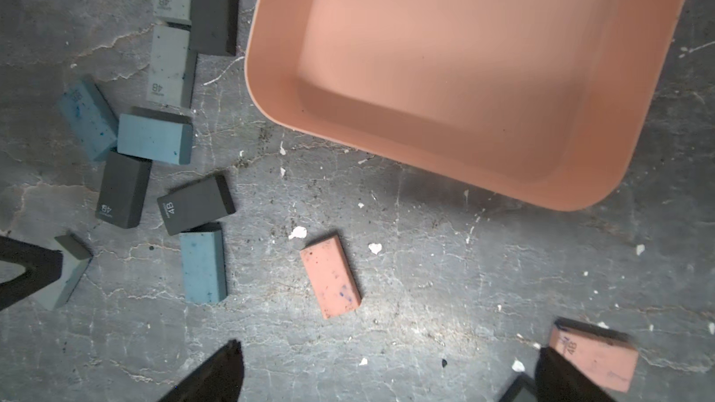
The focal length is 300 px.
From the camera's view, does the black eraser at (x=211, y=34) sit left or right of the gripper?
left

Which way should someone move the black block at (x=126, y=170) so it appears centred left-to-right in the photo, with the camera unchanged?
right

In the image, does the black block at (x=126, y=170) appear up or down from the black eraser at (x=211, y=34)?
down

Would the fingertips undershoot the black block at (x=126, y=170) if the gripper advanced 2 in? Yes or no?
yes

